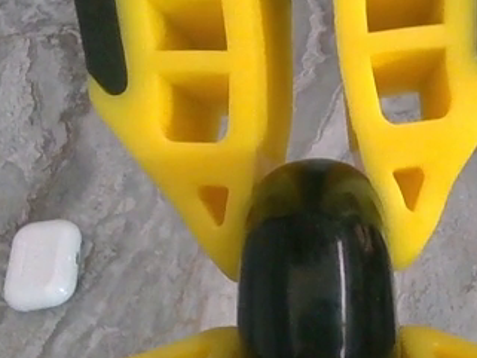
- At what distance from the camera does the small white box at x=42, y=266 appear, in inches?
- 14.4 in
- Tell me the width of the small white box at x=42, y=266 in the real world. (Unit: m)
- 0.045 m
